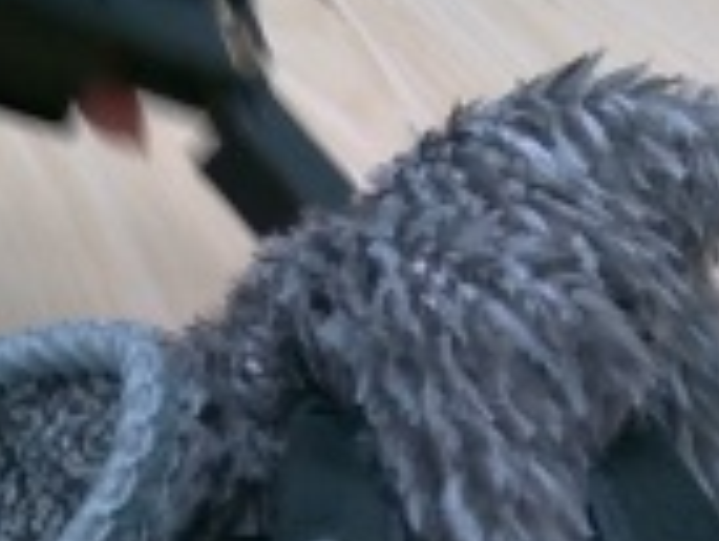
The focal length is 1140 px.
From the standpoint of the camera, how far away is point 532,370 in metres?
0.084

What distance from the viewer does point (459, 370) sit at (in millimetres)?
83

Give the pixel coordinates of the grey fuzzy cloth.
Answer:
(501,359)

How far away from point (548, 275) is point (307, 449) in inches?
0.88

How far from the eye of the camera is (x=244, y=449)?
0.092 m

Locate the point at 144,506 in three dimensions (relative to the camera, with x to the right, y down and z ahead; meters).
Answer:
(-0.017, 0.019, 0.089)

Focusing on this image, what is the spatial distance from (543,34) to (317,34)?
0.082 meters

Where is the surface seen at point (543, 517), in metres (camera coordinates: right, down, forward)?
(0.013, 0.017, 0.079)

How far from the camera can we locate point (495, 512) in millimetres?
78

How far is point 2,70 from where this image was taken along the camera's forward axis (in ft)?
0.600

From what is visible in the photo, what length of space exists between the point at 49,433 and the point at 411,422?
3.5 centimetres

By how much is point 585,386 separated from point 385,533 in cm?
2.0

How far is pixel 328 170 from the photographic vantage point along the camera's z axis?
0.605 ft

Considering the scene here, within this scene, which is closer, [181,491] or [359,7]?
[181,491]

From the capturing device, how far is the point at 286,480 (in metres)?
0.080

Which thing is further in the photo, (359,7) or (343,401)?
(359,7)

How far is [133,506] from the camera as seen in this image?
8.8 cm
